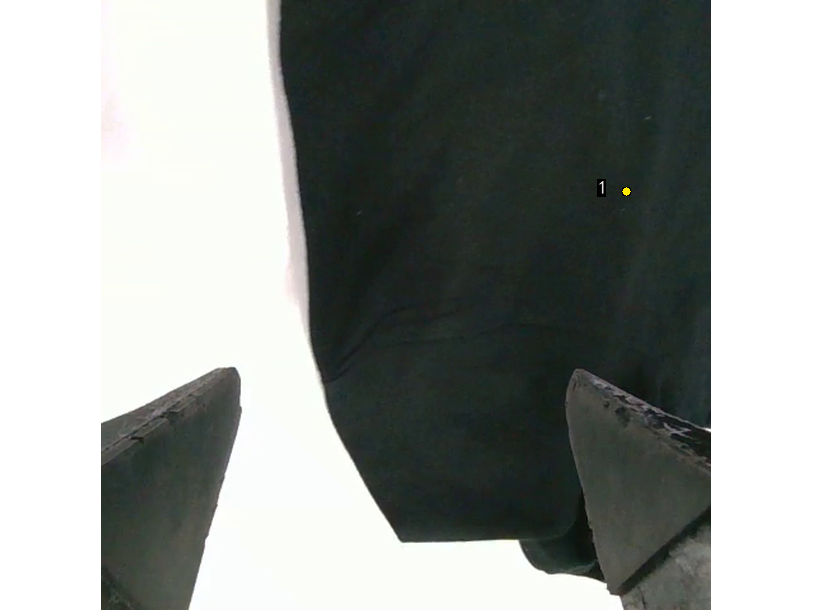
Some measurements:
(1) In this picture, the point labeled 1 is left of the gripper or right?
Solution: Right.
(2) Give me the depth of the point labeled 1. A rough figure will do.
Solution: 236 millimeters.
